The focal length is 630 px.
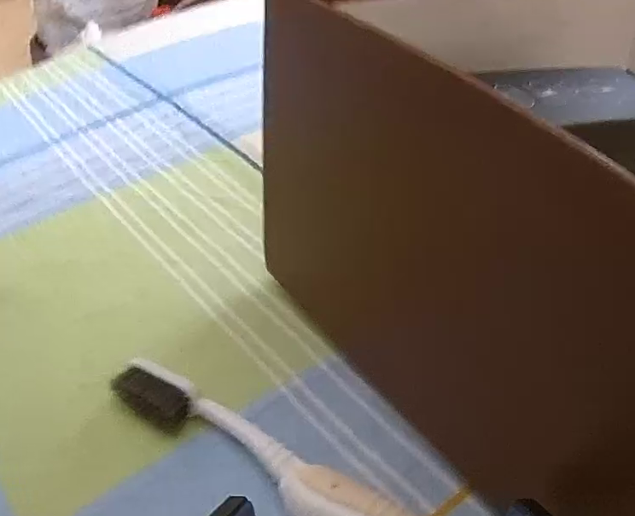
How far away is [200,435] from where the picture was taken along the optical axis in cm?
19.6

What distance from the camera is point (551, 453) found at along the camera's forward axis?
14.3cm

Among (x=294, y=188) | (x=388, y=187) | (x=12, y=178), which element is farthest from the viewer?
(x=12, y=178)

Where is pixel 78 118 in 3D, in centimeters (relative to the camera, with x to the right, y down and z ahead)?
(-14.2, -8.6, 35.7)

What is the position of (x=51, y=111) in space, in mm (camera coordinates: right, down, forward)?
(-165, -95, 367)

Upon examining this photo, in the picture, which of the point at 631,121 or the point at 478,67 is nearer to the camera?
the point at 631,121

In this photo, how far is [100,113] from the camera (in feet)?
1.186

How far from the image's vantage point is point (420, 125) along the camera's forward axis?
144 millimetres

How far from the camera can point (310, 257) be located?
0.217 metres

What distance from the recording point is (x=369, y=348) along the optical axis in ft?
0.671

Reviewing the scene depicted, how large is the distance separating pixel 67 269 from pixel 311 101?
0.137 m

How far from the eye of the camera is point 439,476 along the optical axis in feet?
0.614

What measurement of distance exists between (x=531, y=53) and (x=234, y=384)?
195mm

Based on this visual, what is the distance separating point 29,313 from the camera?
0.236m

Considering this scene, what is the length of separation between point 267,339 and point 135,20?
3.416 feet

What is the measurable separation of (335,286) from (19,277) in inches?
5.51

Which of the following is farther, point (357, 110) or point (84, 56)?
point (84, 56)

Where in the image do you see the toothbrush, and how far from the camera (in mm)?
(347, 511), 165 mm

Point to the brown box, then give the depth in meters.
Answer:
[552,315], 0.128 meters
